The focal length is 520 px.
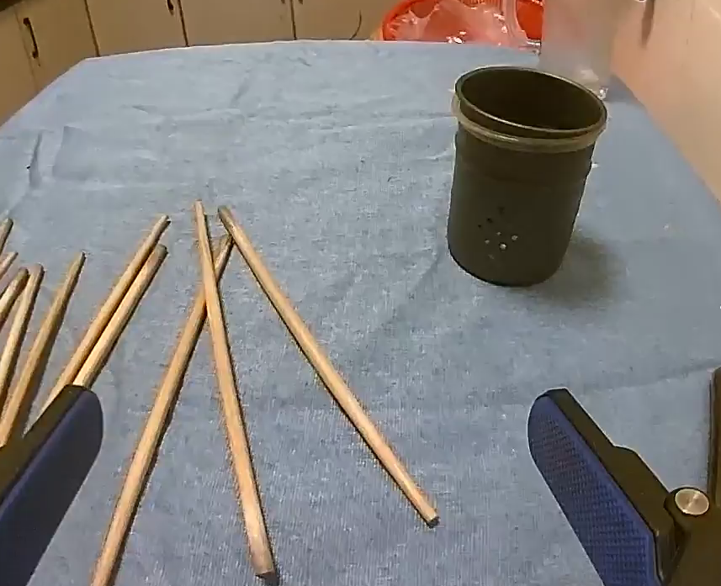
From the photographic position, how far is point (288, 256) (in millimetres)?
302

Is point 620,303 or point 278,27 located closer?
point 620,303

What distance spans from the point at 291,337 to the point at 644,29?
27.99 inches

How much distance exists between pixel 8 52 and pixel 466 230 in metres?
1.408

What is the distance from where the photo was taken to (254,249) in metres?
0.302

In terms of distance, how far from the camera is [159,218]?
1.078 ft

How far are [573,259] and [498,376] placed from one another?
4.12 inches

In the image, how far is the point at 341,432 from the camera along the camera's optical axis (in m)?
0.221

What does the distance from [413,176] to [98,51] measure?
1.644m

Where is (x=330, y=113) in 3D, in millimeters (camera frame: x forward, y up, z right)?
(430, 155, -25)

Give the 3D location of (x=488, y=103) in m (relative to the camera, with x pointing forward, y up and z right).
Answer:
(0.271, 0.104, 0.074)

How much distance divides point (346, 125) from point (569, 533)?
0.347m

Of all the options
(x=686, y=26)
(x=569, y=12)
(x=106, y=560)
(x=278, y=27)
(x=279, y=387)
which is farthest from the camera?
(x=278, y=27)

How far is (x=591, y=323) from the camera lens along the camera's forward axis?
0.262m

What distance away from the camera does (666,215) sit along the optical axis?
0.329 metres

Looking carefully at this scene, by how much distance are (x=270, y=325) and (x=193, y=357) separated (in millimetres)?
43

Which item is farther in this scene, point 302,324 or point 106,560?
point 302,324

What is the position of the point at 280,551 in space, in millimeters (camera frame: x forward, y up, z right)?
(182, -101, -29)

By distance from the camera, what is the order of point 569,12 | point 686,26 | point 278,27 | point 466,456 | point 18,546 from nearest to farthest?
1. point 18,546
2. point 466,456
3. point 569,12
4. point 686,26
5. point 278,27

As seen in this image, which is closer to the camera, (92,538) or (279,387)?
(92,538)

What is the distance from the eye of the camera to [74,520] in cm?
18.1

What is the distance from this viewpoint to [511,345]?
0.255 metres

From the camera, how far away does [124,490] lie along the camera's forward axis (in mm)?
192
